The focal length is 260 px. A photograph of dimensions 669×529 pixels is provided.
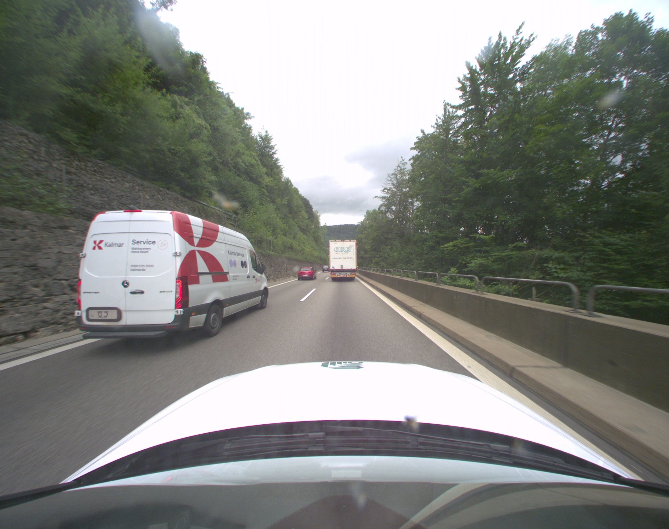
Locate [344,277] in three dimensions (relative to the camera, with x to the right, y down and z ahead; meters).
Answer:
(1.09, 1.28, 25.22)

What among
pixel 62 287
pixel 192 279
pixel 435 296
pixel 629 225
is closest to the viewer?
pixel 62 287

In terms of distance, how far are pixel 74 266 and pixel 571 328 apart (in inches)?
260

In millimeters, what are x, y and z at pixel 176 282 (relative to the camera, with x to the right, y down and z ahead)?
(-2681, 301, 4405)

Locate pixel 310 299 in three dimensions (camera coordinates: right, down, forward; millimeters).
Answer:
(-1058, 1548, 11315)

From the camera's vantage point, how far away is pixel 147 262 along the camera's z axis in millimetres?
3814

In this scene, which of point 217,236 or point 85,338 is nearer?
point 85,338

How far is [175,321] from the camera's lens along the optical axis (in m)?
4.44

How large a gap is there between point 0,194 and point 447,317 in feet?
33.7

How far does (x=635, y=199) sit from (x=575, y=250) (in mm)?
2883

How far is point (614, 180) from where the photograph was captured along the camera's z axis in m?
13.1

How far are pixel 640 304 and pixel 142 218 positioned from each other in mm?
14063

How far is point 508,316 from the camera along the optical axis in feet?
14.8

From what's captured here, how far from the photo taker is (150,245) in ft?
12.8

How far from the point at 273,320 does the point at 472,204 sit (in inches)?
714

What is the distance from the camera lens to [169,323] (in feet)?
13.9

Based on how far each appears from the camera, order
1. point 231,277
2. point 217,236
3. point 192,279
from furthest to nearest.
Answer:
point 231,277 → point 217,236 → point 192,279

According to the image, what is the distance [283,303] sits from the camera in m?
10.1

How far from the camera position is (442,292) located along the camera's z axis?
751 centimetres

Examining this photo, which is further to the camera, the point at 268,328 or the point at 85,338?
the point at 268,328

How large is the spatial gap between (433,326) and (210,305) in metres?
5.12

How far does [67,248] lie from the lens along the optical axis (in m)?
3.43

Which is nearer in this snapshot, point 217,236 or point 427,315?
point 217,236
